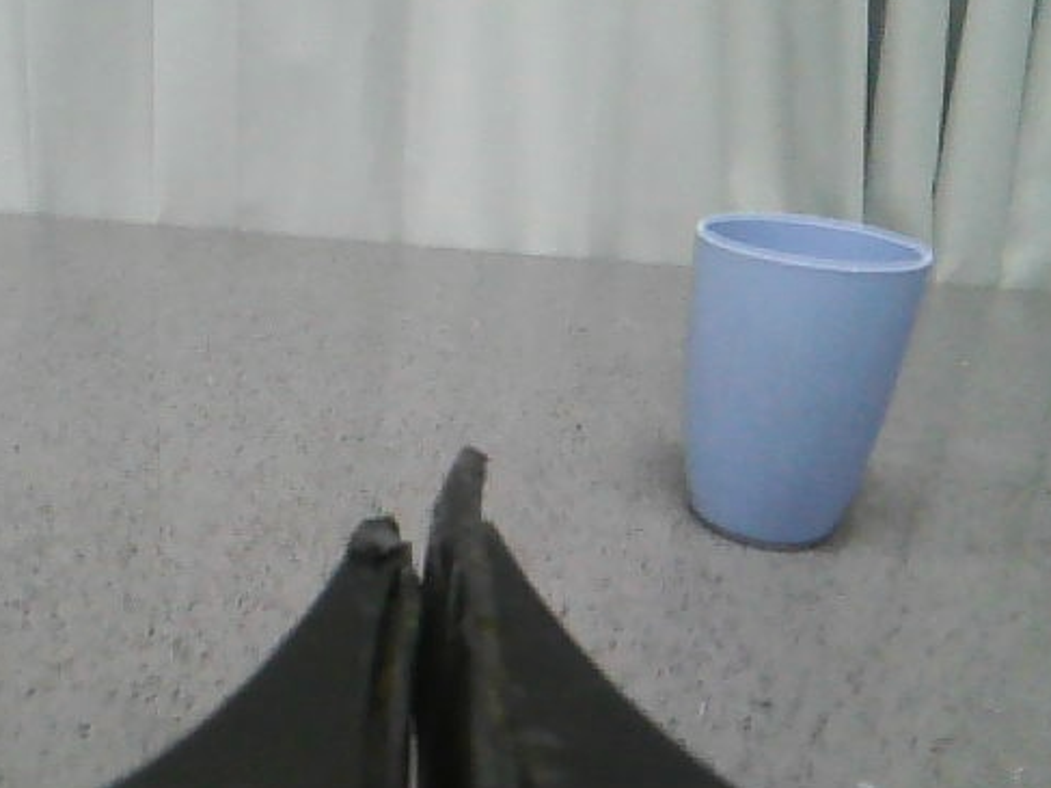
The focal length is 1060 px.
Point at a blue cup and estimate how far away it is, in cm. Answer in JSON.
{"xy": [808, 301], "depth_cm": 34.0}
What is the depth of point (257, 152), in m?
0.764
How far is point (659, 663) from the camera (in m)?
0.306
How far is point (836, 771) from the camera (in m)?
0.268
